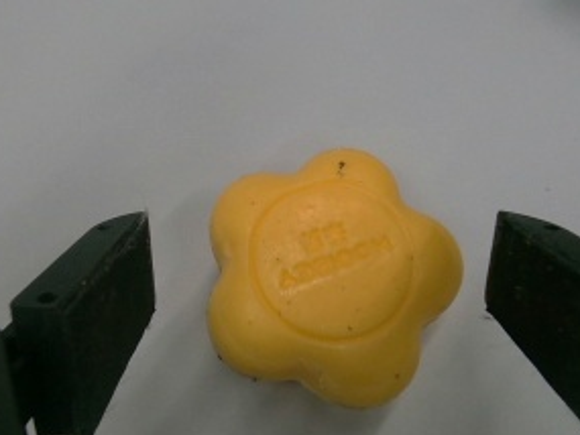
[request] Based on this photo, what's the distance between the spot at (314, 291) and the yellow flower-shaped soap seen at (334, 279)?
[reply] 6 mm
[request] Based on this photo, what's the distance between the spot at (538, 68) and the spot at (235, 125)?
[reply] 117 mm
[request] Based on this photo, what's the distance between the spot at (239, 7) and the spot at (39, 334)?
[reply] 153 mm
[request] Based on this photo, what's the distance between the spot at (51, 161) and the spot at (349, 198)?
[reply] 104 mm
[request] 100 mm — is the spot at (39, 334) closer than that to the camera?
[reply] yes
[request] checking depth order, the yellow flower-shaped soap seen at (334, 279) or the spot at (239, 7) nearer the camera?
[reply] the yellow flower-shaped soap seen at (334, 279)
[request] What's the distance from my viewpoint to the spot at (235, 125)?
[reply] 155 mm
